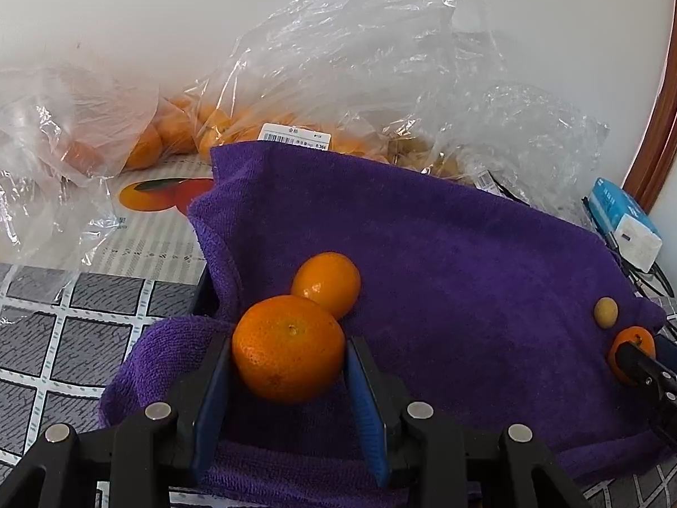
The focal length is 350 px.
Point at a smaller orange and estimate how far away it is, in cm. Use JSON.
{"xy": [326, 283], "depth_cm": 15.5}
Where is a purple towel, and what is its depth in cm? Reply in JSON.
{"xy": [451, 260], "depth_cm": 22.1}
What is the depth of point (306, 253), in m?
0.20
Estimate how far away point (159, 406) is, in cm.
7.7
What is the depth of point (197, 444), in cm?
6.9
